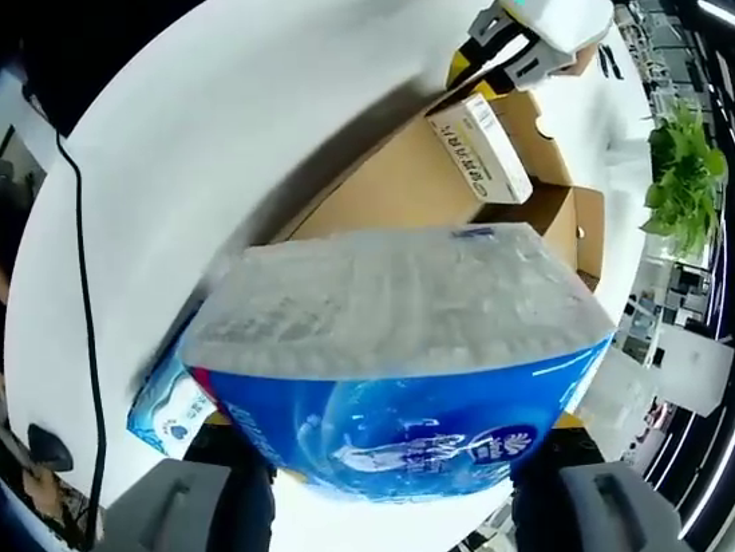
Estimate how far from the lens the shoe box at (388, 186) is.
From the viewpoint of this photo, the shoe box at (388, 186) is 26 centimeters away.
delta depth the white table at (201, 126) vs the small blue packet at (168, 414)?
The depth of the white table at (201, 126) exceeds that of the small blue packet at (168, 414) by 3 centimeters.
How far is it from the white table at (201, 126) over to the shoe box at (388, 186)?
Measured point to point, the white table at (201, 126) and the shoe box at (388, 186) are 18 centimeters apart.
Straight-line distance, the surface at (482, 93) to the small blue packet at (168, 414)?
The direct distance between the surface at (482, 93) and the small blue packet at (168, 414) works out to 37 centimeters.
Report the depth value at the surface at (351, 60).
Along the camera's viewing axis, the surface at (351, 60) is 22 centimeters out.
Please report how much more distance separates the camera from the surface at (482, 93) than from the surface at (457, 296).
Taking the surface at (457, 296) as the reference, the surface at (482, 93) is farther away by 15 centimeters.
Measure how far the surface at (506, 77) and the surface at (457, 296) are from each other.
Measured in 3D, the distance from the surface at (506, 77) to the surface at (457, 296) is 24 centimeters.
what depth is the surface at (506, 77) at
The distance between the lens and the surface at (506, 77) is 18 centimeters.
